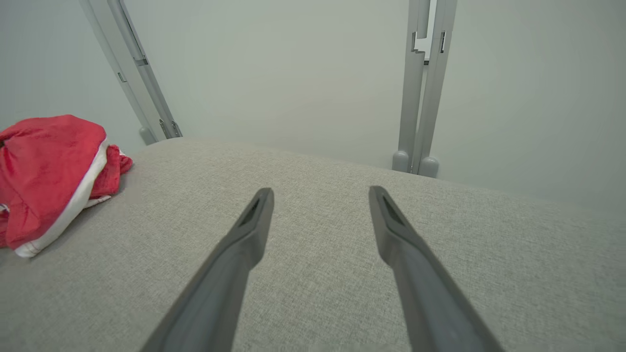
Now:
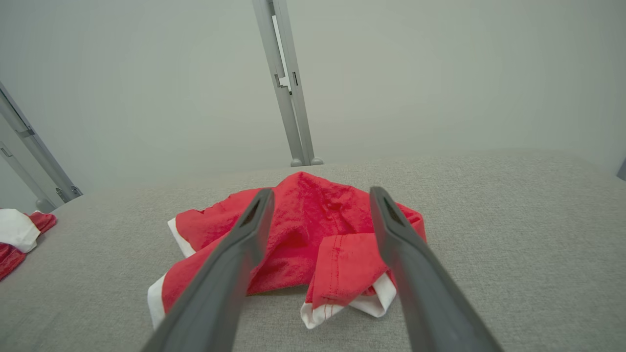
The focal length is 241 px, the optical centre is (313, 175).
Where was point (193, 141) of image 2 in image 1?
[287, 102]
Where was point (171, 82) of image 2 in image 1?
[278, 28]
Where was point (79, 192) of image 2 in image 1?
[177, 129]
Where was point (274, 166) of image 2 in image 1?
[370, 153]
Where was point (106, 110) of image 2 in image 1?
[209, 51]
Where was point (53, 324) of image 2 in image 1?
[65, 335]
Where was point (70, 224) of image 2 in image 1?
[140, 176]
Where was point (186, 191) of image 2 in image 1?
[266, 174]
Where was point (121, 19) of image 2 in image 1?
out of view
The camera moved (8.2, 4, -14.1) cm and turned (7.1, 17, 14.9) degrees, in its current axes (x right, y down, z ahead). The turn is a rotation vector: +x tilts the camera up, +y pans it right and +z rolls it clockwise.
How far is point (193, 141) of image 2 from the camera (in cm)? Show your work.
Match in image 1: (287, 102)
Lens distortion: small
Without the rotation = (287, 102) rotated by (-7.1, -17, -14.9) degrees = (197, 148)
Shift in y = 148 - 141 = 7 px, too small to triangulate
Depth ≈ 79.8 cm
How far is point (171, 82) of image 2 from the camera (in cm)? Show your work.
Match in image 1: (278, 28)
Lens distortion: small
Without the rotation = (278, 28) rotated by (-7.1, -17, -14.9) degrees = (169, 76)
Shift in y = 76 - 82 = -6 px, too small to triangulate
Depth ≈ 70.6 cm
